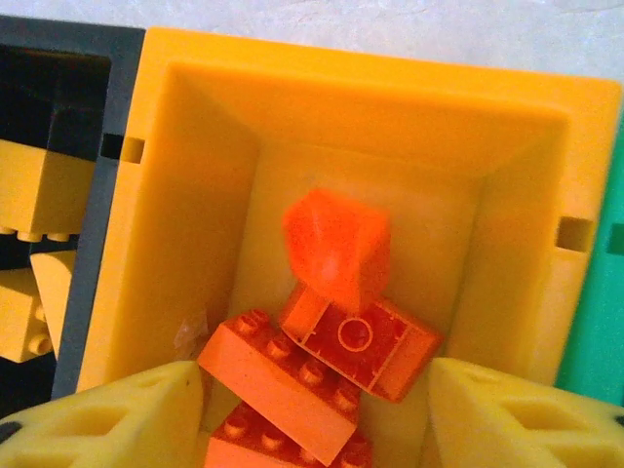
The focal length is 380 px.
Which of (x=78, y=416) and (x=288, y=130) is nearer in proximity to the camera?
(x=78, y=416)

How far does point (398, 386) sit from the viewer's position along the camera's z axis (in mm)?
145

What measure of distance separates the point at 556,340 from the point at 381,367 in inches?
2.79

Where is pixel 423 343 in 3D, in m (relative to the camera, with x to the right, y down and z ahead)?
(0.044, 0.041, 0.144)

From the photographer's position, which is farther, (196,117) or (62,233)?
(62,233)

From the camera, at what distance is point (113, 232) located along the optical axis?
108 millimetres

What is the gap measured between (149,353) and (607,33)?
20.9 cm

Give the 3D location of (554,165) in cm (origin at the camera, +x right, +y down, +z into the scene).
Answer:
(5.8, -1.6, 8.8)

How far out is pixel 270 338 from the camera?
15.7 cm

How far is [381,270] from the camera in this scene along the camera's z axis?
14.1cm

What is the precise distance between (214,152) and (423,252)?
0.094 metres

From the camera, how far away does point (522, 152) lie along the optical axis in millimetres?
112

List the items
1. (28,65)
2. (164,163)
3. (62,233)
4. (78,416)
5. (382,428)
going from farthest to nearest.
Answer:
(62,233), (382,428), (28,65), (164,163), (78,416)

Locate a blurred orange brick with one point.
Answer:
(336,249)

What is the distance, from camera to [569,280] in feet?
0.276

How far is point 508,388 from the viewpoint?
0.238ft

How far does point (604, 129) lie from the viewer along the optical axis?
8.3 centimetres

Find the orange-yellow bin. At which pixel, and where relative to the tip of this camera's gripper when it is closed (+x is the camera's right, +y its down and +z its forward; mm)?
[195, 195], offset (-40, -49, 39)

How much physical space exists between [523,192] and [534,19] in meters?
0.098
